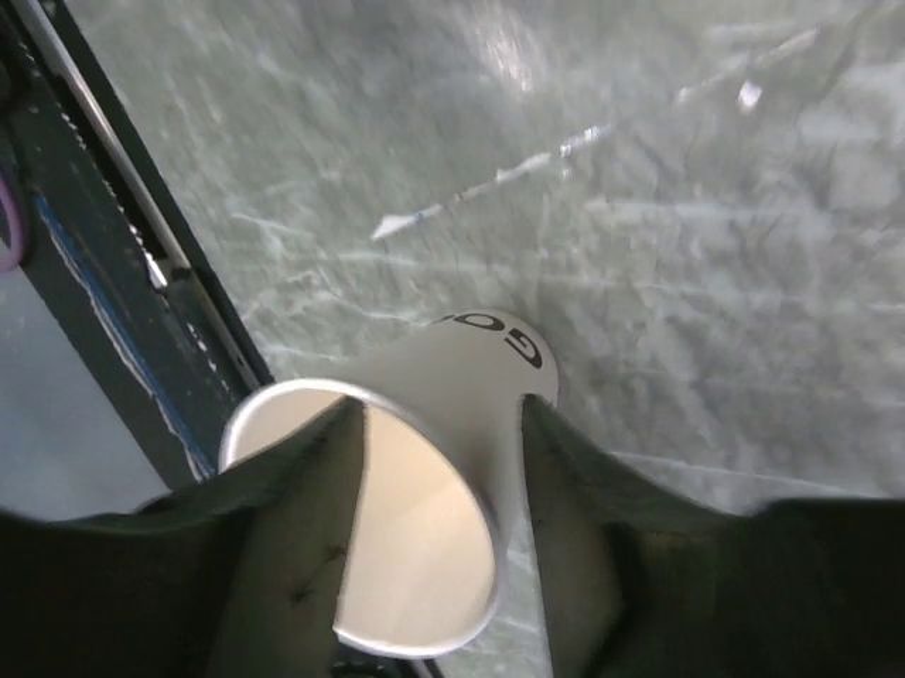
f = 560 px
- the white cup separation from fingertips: 6 millimeters
